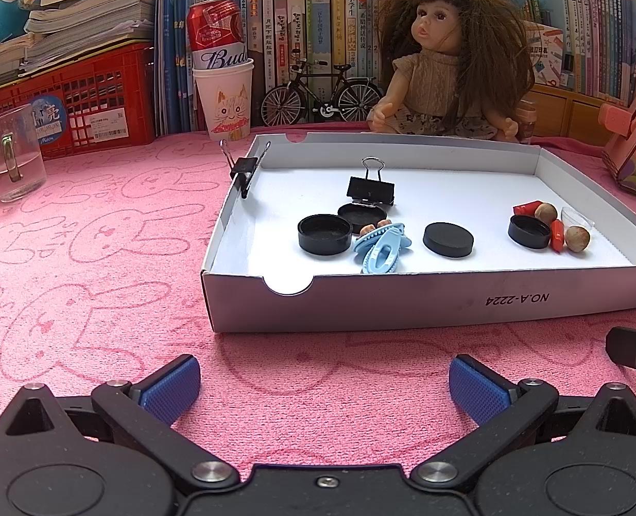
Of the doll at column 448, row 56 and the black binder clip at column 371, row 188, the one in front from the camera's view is the black binder clip.
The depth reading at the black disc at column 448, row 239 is 23.5cm.
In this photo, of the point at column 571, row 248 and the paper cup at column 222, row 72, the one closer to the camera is the point at column 571, row 248.
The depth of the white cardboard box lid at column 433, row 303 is 16.8cm.
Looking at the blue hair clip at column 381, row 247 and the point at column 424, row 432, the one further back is the blue hair clip at column 381, row 247.
